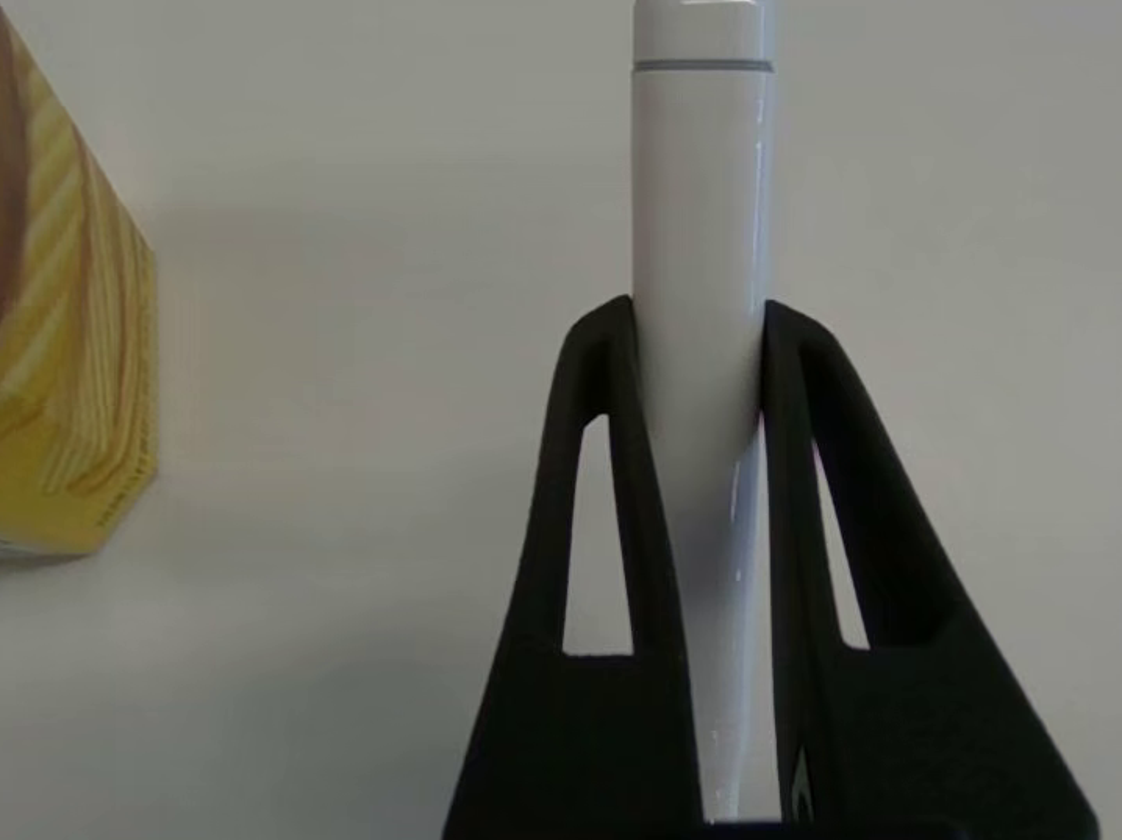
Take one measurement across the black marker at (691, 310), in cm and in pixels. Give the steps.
Physical size ≈ 1.4 cm
Edges: (636, 310), (763, 312)
Size in the image = sqrt((763 - 636)^2 + (312 - 310)^2) = 127 px
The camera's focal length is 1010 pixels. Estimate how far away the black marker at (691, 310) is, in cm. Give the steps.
Depth = focal length * physical size / size in the image = 1010 * 1.4 / 127 = 11.1 cm
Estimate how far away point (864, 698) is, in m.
0.075
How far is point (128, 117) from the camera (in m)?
0.188
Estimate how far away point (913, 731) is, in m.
0.072
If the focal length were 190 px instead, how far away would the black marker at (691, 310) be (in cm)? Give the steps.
Depth = focal length * physical size / size in the image = 190 * 1.4 / 127 = 2.1 cm
